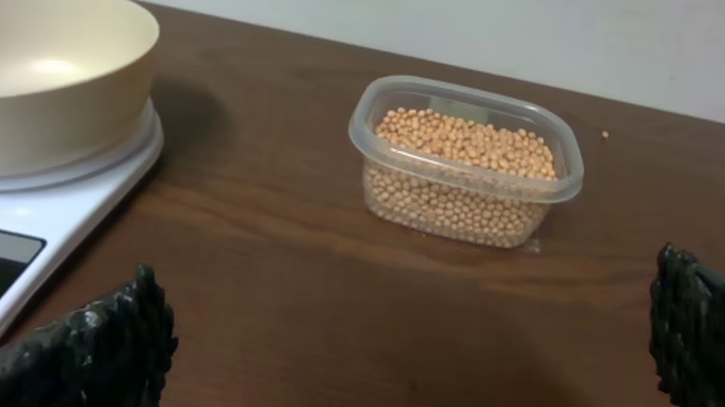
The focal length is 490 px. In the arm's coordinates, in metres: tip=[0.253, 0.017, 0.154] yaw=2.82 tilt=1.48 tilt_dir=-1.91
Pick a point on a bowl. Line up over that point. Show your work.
Bowl: pixel (37, 70)
Spot straight below the gripper: below the image
Offset right in the image ≈ -0.252 m
Offset up in the image ≈ 0.266 m
Image right, in the arm's axes = (cos(yaw), sin(yaw)) = (cos(2.82), sin(2.82)) = (-0.949, 0.316)
Image up, in the arm's axes = (-sin(yaw), cos(yaw)) = (-0.316, -0.949)
Move = offset right · image right + offset up · image up = -0.252 · (-0.949, 0.316) + 0.266 · (-0.316, -0.949) = (0.155, -0.332) m
Goal = tip + move = (0.253, 0.017) + (0.155, -0.332) = (0.408, -0.315) m
Length of the move = √(0.155² + (-0.332)²) = 0.366 m
Lined up already (within 0.02 m)? 0.366 ≥ 0.02, so no
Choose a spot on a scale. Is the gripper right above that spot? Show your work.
Scale: pixel (3, 227)
Spot straight below the gripper: below the image
Offset right in the image ≈ -0.196 m
Offset up in the image ≈ 0.139 m
Image right, in the arm's axes = (cos(yaw), sin(yaw)) = (cos(2.82), sin(2.82)) = (-0.949, 0.316)
Image up, in the arm's axes = (-sin(yaw), cos(yaw)) = (-0.316, -0.949)
Move = offset right · image right + offset up · image up = -0.196 · (-0.949, 0.316) + 0.139 · (-0.316, -0.949) = (0.142, -0.194) m
Goal = tip + move = (0.253, 0.017) + (0.142, -0.194) = (0.395, -0.177) m
Length of the move = √(0.142² + (-0.194)²) = 0.240 m
Lined up (within 0.02 m)? 0.240 ≥ 0.02, so no
